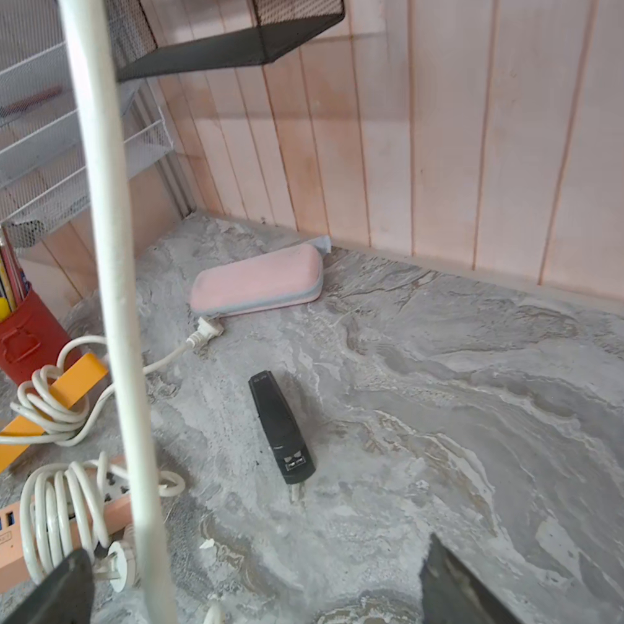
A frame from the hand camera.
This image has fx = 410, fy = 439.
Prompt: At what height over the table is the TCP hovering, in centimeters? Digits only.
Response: 22.9

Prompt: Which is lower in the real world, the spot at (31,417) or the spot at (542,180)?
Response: spot at (31,417)

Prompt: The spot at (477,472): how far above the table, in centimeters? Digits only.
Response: 0.0

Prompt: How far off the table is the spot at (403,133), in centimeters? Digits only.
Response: 12.6

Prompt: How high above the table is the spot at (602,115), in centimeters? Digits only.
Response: 14.0

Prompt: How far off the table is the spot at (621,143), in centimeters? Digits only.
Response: 11.9

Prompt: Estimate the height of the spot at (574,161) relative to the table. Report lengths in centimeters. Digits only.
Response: 10.4

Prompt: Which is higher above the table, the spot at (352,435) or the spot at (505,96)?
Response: spot at (505,96)

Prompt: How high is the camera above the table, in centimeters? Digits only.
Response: 32.7

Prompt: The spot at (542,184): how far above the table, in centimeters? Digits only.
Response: 8.2

